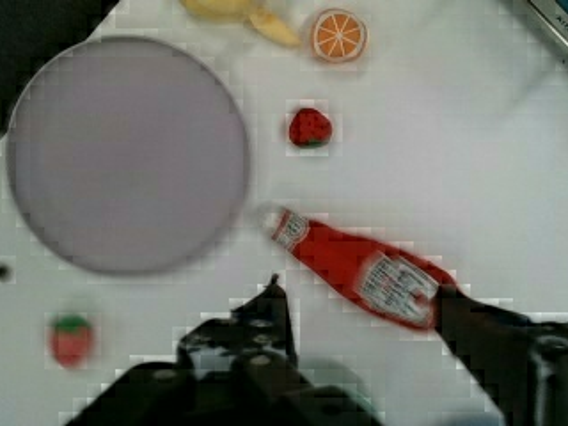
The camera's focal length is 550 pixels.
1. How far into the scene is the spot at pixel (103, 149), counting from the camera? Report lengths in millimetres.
565 millimetres
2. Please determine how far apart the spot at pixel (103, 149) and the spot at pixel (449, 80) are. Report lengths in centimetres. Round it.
38 centimetres
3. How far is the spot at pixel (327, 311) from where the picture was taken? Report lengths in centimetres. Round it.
59 centimetres
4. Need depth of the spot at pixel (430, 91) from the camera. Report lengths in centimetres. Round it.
60 centimetres
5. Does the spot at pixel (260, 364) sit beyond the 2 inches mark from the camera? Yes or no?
yes
